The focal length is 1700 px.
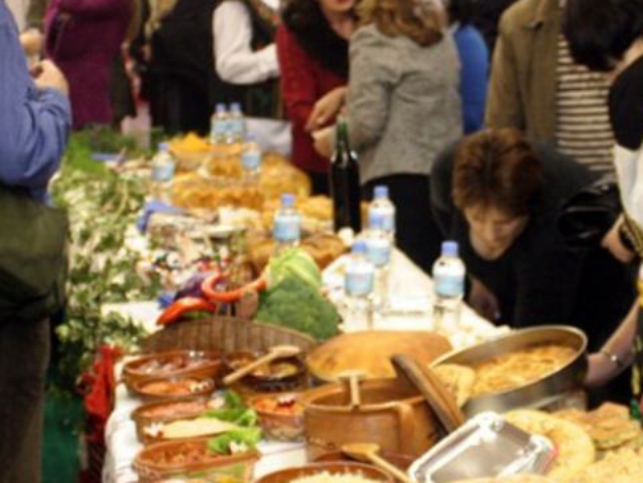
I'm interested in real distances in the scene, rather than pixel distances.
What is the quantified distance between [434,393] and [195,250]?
190 centimetres

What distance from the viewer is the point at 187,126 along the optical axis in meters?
8.57

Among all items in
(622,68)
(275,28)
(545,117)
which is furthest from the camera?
(275,28)

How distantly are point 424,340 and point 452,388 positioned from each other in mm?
353

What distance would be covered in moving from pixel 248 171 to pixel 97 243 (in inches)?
41.8

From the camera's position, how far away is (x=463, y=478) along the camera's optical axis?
96.7 inches

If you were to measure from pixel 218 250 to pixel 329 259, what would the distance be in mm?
316

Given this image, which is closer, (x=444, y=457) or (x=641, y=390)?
(x=444, y=457)

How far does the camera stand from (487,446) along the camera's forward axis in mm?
2505

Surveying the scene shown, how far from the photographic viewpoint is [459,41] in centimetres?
608

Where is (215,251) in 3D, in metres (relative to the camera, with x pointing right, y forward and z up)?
(-0.26, 4.24, -0.02)

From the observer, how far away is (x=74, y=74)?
25.5ft

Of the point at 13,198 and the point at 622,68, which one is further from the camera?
the point at 622,68

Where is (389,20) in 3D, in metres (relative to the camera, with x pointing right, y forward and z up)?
(0.21, 5.35, 0.69)

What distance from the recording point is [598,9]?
14.0 ft

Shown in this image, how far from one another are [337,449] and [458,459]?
20 cm

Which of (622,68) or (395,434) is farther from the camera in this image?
(622,68)

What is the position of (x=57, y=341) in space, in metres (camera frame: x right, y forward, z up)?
(-0.72, 4.62, -0.27)

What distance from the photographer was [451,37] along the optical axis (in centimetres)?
582

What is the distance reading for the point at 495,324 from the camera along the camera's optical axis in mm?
4212

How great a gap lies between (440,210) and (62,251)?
1.51m

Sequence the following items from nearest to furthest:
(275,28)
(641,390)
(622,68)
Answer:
1. (641,390)
2. (622,68)
3. (275,28)

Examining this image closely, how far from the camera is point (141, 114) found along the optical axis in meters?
10.3
